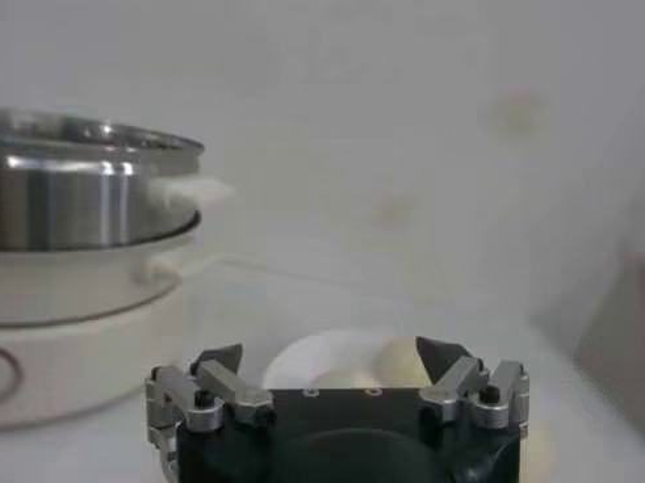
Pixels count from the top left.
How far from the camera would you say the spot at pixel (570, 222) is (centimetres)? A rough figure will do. approx. 68 centimetres
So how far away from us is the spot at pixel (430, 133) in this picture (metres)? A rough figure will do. approx. 0.68 metres
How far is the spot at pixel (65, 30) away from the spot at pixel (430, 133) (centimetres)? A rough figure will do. approx. 62 centimetres
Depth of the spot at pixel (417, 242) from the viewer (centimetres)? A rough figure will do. approx. 71 centimetres
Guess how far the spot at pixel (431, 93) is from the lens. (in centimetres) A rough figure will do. approx. 67 centimetres
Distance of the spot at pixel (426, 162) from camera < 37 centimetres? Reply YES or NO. NO
